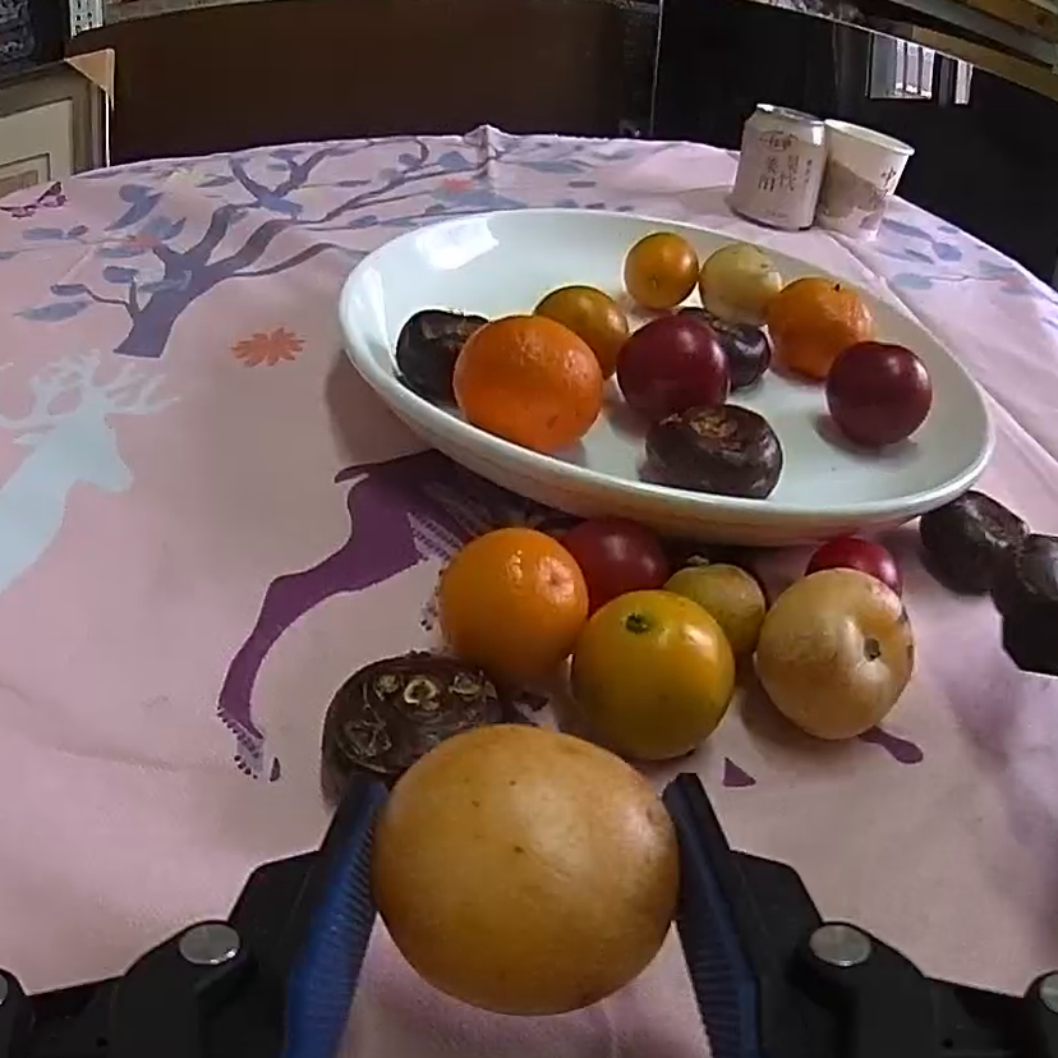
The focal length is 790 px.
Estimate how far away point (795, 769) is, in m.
0.180
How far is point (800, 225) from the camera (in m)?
0.518
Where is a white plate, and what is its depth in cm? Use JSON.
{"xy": [501, 260], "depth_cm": 34.6}
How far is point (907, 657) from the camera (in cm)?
17.9
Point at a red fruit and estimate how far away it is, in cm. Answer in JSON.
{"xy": [877, 386], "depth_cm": 25.8}
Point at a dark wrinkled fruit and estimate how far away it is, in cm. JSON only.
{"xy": [721, 450], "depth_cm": 22.5}
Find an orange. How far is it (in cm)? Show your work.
Pixel: (529, 381)
Opposite edges: (463, 348), (598, 412)
Size in the image = √((598 - 463)² + (412 - 348)²) = 149 px
Real size ≈ 4.5 cm
Depth = focal length × real size / size in the image = 790 × 4.5 / 149 = 23.9 cm
